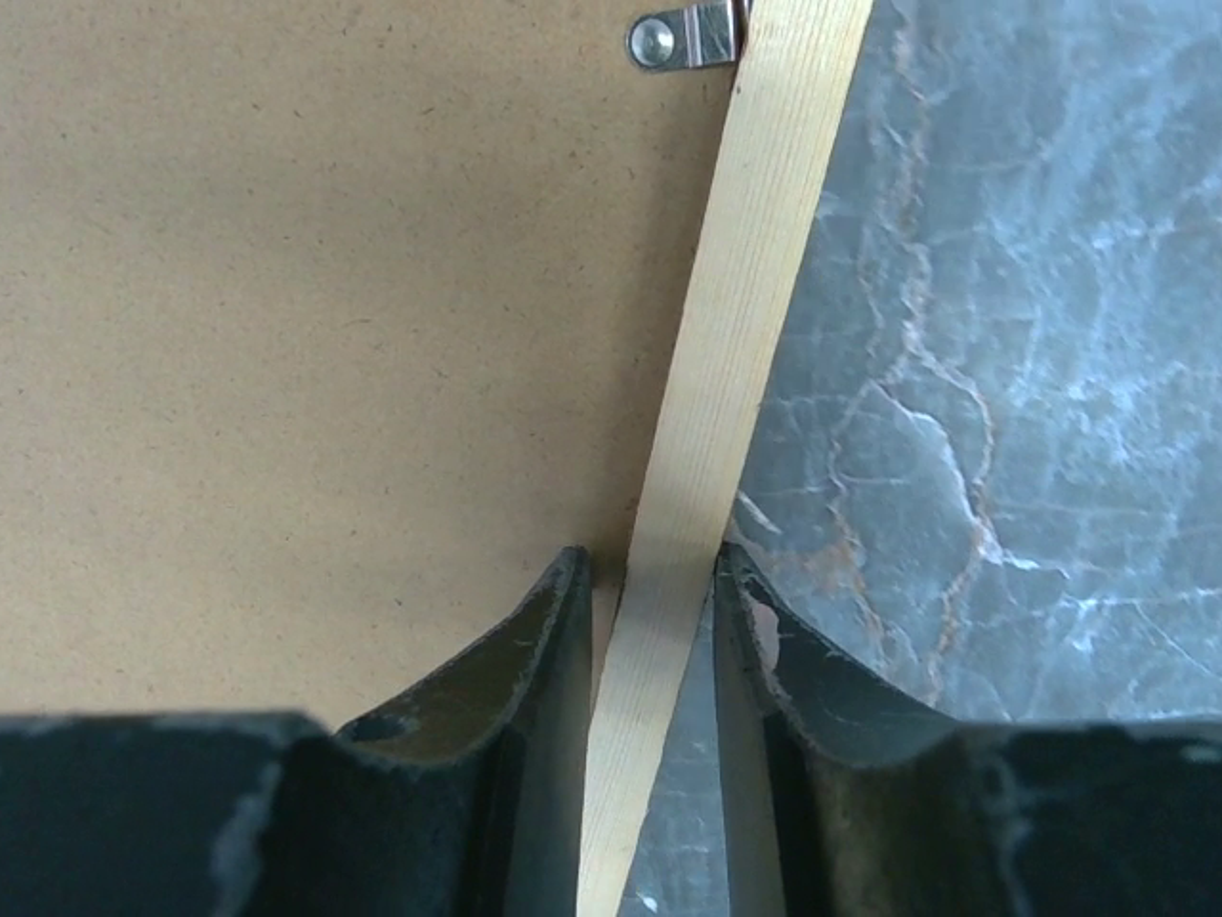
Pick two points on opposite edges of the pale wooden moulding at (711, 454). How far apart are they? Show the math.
Physical size ≈ 1.5 cm
Endpoints: (653, 439), (743, 463)
Size in pixels = √((743 − 653)² + (463 − 439)²) = 93 px
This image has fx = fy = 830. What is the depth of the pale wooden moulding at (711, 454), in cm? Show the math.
Distance = focal length × physical size / size in pixels = 830 × 1.5 / 93 = 13.4 cm
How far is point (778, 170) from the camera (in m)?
0.12
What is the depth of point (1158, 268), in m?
0.12
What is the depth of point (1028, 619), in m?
0.15
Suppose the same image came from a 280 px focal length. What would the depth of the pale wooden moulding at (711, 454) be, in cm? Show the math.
Distance = focal length × physical size / size in pixels = 280 × 1.5 / 93 = 4.5 cm
